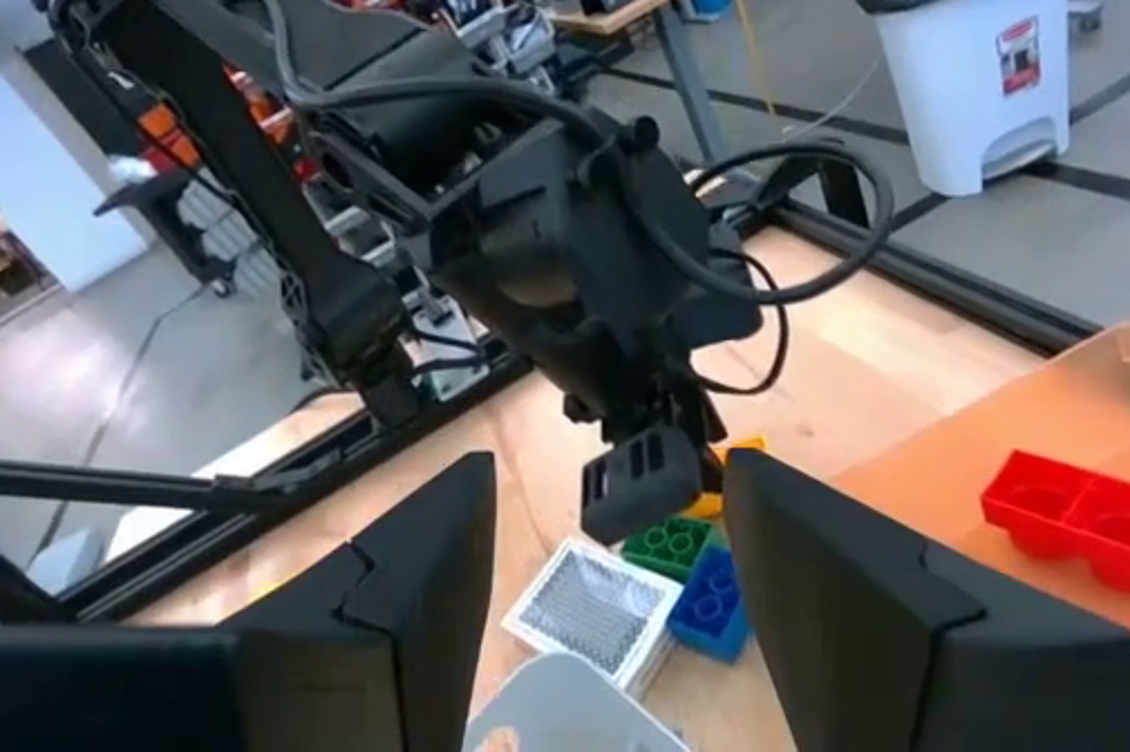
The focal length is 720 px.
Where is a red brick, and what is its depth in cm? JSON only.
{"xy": [1084, 506], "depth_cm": 28.9}
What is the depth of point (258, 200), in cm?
49.9
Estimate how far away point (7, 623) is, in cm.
59.4
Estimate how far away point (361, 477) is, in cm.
62.9
